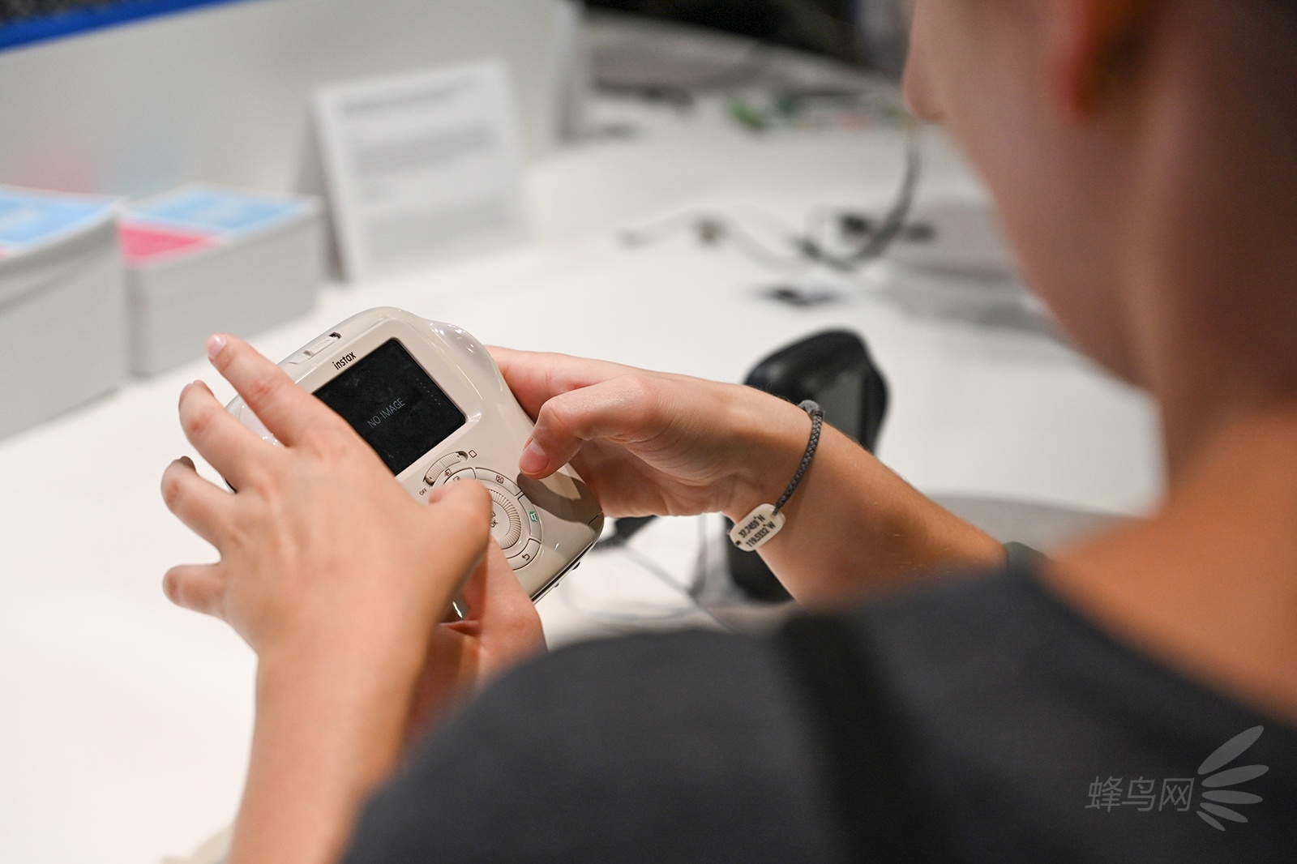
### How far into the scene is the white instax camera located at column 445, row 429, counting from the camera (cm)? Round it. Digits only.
60

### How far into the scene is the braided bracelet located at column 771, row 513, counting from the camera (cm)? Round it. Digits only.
63

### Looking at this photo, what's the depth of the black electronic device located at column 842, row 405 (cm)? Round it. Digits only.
74

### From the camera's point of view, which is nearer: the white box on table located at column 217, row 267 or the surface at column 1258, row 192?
surface at column 1258, row 192

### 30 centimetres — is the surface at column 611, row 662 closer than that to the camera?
no

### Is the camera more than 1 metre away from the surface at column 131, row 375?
no

